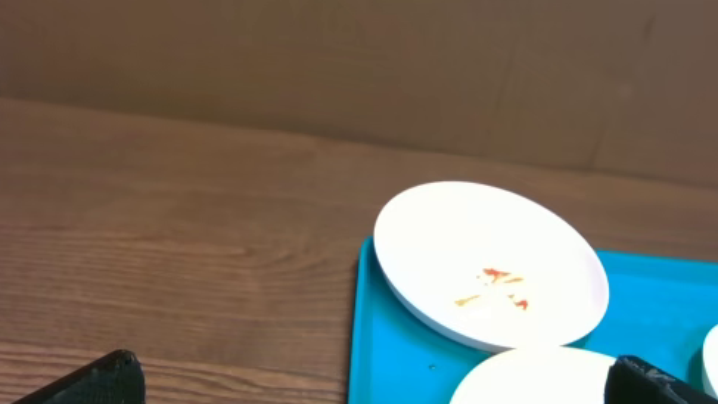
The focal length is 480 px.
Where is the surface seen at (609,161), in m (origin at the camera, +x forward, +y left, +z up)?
(0.622, -0.332, 0.054)

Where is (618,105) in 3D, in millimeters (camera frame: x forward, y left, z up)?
(581, -321, 120)

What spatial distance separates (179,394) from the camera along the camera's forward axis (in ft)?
0.899

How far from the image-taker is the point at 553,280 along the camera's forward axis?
381 mm

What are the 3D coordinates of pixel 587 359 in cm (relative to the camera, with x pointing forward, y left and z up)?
(29.8, -14.6, -10.0)

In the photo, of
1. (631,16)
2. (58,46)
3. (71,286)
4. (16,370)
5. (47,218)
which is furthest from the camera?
(58,46)

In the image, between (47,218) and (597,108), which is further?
(597,108)

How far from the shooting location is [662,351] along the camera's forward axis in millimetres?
344

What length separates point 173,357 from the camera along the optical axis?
29.6 centimetres

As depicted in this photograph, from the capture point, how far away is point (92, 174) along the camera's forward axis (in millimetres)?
474

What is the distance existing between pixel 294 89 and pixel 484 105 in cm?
23.7

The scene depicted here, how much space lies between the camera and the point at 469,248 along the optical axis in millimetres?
405

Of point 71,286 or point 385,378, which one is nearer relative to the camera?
point 385,378

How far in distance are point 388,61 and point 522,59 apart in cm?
15.8

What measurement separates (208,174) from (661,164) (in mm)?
570

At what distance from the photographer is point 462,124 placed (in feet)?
1.997

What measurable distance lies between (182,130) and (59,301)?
30.5 centimetres

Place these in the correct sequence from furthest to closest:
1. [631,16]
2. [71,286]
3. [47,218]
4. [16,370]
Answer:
1. [631,16]
2. [47,218]
3. [71,286]
4. [16,370]

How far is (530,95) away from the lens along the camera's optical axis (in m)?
0.582

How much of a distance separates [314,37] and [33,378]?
0.434 m

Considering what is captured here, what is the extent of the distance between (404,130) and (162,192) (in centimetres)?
30.3

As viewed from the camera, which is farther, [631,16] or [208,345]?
[631,16]

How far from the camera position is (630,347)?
343 mm
